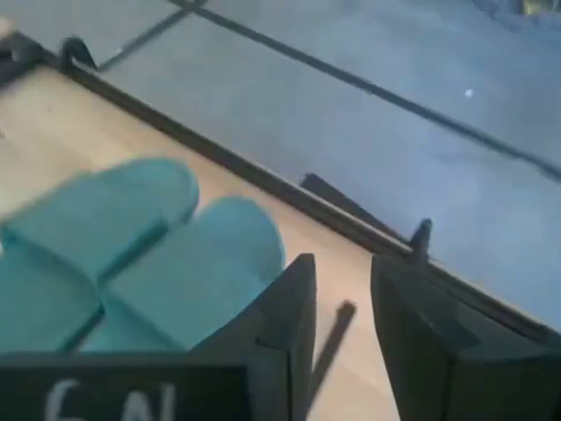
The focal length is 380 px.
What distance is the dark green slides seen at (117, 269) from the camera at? 11.0 inches
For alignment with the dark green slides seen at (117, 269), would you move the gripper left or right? Left
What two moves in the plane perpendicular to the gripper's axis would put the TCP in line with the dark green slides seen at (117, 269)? 6.2 inches to the left, 3.3 inches down
